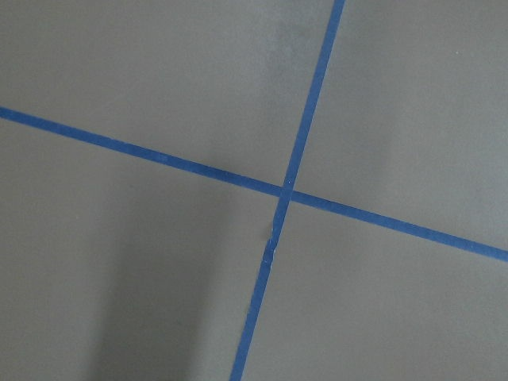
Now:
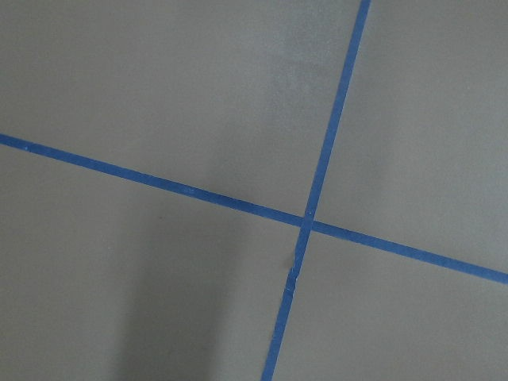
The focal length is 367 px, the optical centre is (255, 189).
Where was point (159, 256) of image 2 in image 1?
[130, 227]
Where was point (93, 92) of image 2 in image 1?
[59, 52]
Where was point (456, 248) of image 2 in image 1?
[440, 220]
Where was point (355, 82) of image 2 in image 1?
[340, 45]
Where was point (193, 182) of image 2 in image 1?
[166, 149]
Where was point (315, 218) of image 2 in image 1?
[294, 188]
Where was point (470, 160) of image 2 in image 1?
[457, 129]
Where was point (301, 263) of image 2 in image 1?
[279, 235]
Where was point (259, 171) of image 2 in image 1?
[237, 137]
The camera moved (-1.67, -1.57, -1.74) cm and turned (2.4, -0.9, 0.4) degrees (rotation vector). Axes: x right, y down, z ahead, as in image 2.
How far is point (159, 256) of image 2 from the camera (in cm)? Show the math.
Match in image 1: (130, 227)
Lens distortion: small
Corrected for the turn = (130, 227) rotated by (-2.4, 0.9, -0.4) degrees = (136, 243)
Parallax in x = 136 − 159 = -23 px
Pixels from centre = 136 − 255 = -119 px
Depth = (focal length × move right − pixels from centre × move ahead) / parallax = (367 × (-1.67) − (-119) × (-1.74)) / (-23) = (-612.89 − 207.06) / (-23) = -819.95 / (-23) = 35.6 cm
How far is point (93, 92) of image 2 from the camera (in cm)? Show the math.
Match in image 1: (59, 52)
Lens distortion: small
Corrected for the turn = (59, 52) rotated by (-2.4, 0.9, -0.4) degrees = (68, 72)
Parallax in x = 68 − 93 = -25 px
Pixels from centre = 68 − 255 = -187 px
Depth = (focal length × move right − pixels from centre × move ahead) / parallax = (367 × (-1.67) − (-187) × (-1.74)) / (-25) = (-612.89 − 325.38) / (-25) = -938.27 / (-25) = 37.5 cm
